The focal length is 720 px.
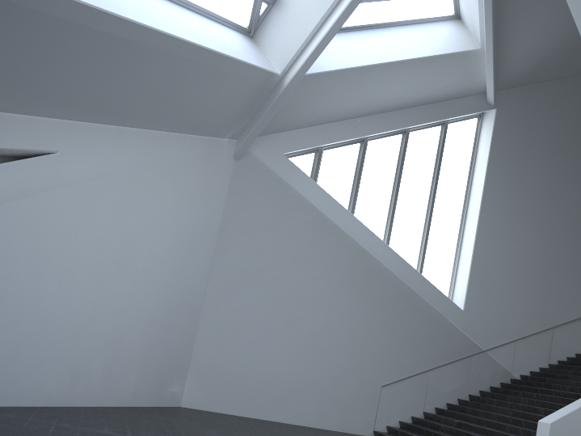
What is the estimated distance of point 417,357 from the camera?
18.6 metres

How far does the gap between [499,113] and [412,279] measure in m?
5.76

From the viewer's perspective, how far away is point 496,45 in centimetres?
1810

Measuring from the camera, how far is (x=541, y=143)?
2153 cm

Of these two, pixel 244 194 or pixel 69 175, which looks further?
pixel 244 194

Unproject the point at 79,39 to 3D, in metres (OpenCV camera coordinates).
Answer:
(-2.69, -2.27, 9.24)

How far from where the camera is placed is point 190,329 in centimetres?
1514

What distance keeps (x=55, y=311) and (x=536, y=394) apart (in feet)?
40.4

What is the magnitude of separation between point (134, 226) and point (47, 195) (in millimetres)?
2497

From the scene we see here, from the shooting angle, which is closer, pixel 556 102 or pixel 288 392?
pixel 288 392

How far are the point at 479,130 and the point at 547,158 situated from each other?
2440 millimetres

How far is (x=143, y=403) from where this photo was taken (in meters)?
13.6

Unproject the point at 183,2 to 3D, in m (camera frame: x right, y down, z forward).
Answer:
(-1.79, -3.57, 12.10)

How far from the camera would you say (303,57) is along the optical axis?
14.2 metres

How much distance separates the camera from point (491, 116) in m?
20.7

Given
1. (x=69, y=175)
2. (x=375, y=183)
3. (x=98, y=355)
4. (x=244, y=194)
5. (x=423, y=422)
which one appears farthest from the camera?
(x=375, y=183)

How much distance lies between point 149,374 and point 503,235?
11393mm

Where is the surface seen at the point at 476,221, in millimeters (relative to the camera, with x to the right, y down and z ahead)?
(5190, 95, 20058)

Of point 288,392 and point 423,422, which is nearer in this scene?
point 288,392

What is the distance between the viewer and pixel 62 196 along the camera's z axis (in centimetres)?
1045

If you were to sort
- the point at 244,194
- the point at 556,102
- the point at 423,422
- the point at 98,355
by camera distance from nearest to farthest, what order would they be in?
the point at 98,355, the point at 244,194, the point at 423,422, the point at 556,102

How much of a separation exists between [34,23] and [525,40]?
13842 millimetres

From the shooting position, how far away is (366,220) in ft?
61.6
